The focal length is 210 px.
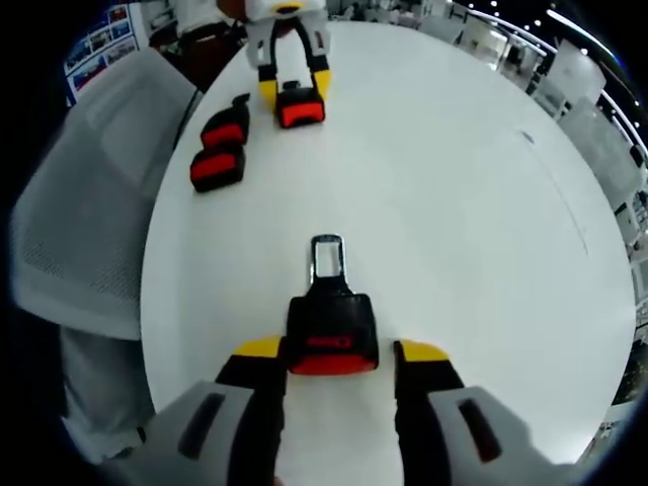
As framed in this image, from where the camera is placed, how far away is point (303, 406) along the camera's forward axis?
11.0cm

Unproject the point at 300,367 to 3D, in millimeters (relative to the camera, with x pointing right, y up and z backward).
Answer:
(-16, -64, -101)

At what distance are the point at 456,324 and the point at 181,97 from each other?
1.673ft

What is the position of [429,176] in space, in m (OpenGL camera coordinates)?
(0.096, 0.068, -0.182)

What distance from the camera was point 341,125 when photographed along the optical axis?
213 mm

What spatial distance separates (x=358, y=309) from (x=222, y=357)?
102 millimetres

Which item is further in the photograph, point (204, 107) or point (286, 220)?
point (204, 107)

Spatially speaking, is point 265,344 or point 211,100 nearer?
point 265,344

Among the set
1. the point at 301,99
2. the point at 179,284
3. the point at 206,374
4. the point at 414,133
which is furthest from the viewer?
the point at 414,133

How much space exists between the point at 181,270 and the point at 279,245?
91mm

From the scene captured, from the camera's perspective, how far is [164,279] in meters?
0.145

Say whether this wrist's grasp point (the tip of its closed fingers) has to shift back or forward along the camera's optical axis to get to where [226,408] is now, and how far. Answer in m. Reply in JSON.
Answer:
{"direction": "back", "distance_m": 0.079}

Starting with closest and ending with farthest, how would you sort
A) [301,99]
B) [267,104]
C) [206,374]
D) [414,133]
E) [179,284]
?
[206,374] → [179,284] → [301,99] → [414,133] → [267,104]

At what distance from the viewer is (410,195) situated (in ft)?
0.565

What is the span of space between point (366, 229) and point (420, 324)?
81 millimetres

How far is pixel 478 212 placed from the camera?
0.544 ft

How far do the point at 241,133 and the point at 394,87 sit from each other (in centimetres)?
25.5

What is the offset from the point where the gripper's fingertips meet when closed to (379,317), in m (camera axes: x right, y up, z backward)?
(0.029, 0.016, -0.009)

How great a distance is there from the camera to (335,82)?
26.8cm

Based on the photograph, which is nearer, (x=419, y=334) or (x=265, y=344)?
(x=265, y=344)

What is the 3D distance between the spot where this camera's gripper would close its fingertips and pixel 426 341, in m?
0.062

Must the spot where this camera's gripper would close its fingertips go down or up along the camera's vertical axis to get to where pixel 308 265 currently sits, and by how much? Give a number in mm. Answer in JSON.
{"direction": "up", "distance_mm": 49}

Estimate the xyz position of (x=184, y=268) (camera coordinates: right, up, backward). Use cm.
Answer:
(-12.2, -1.8, -14.9)

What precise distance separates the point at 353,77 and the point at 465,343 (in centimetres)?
39.8

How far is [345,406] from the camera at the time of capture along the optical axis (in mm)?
110

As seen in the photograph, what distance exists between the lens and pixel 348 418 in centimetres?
10.6

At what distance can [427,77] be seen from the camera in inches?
11.89
